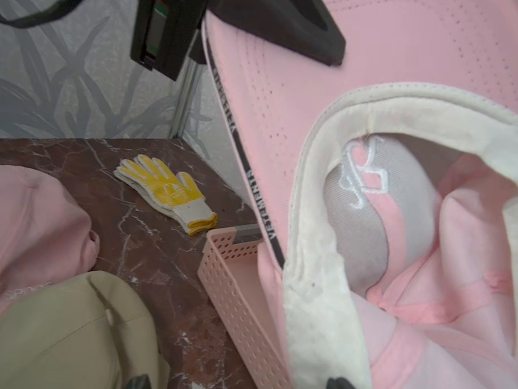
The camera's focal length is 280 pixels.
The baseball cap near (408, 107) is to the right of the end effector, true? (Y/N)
Y
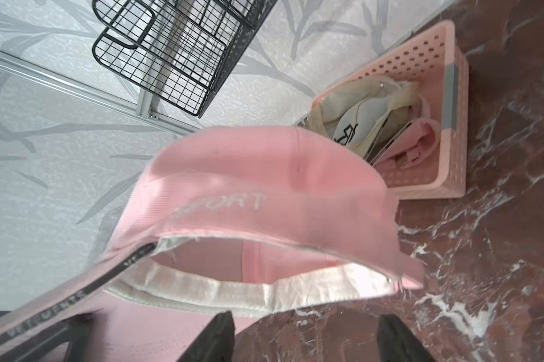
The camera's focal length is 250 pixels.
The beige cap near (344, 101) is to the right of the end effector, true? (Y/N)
Y
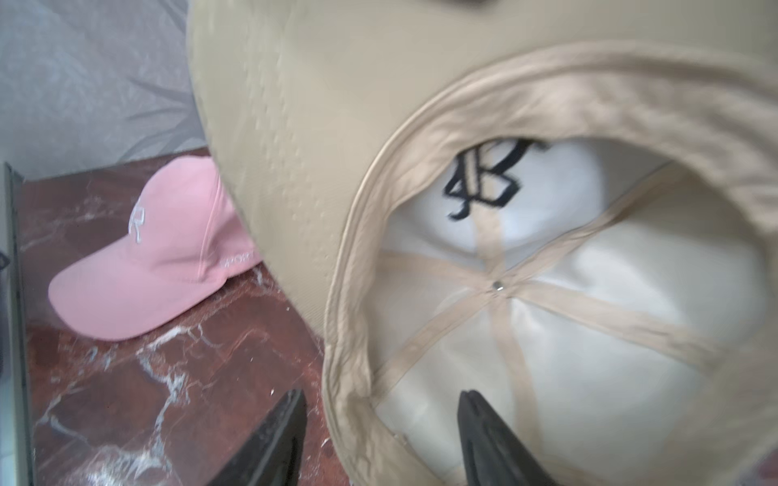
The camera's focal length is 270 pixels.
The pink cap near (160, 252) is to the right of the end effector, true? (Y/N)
N
